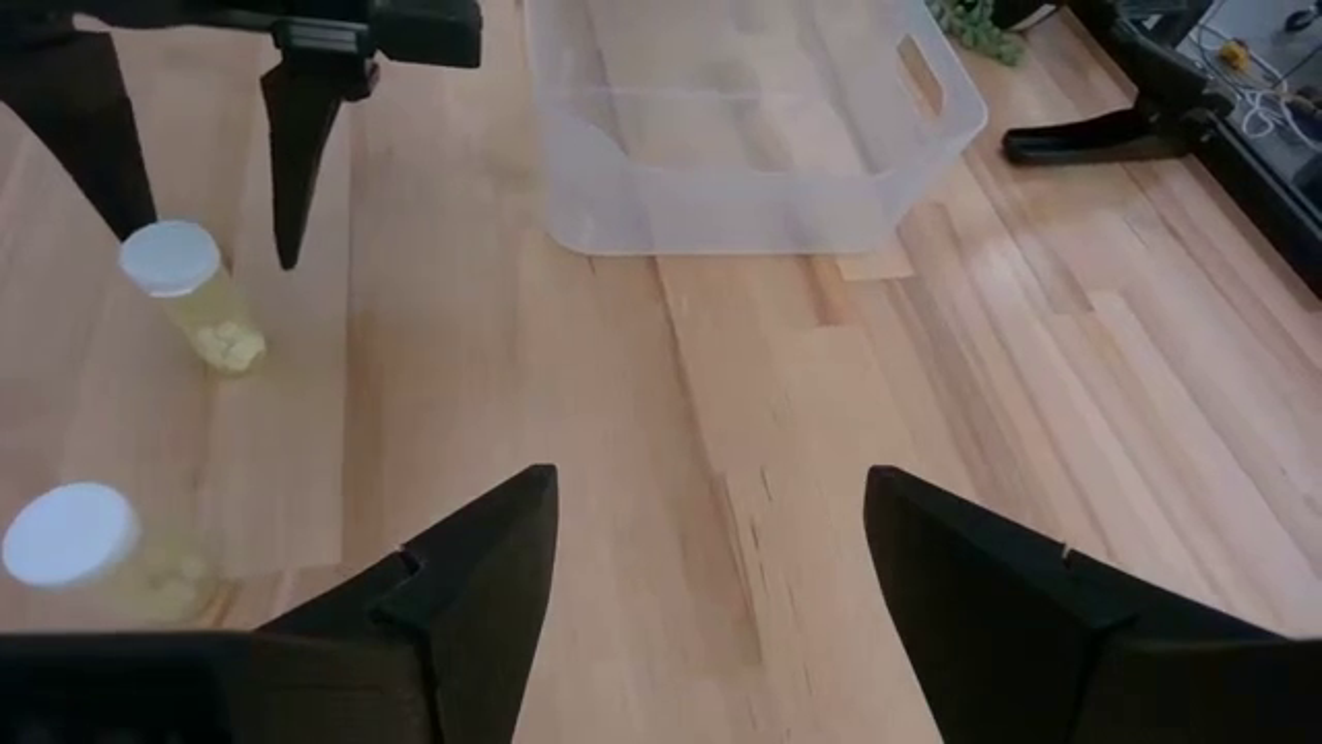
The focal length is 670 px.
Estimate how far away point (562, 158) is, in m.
0.271
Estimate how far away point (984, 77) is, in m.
0.457
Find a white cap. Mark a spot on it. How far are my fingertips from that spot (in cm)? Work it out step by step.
Where the fingertips would meet: pixel (722, 491), depth ≈ 10.9 cm
White cap: pixel (75, 530), depth ≈ 16.7 cm
Forward = object depth - fingertip depth = 16.7 - 10.9 = 5.8 cm
Right of the fingertips ≈ -15.7 cm
Down from the fingertips ≈ 2.0 cm
Total distance = √(forward² + right² + down²) = √(5.8² + (-15.7)² + 2.0²) = 16.9 cm
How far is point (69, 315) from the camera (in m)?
0.261
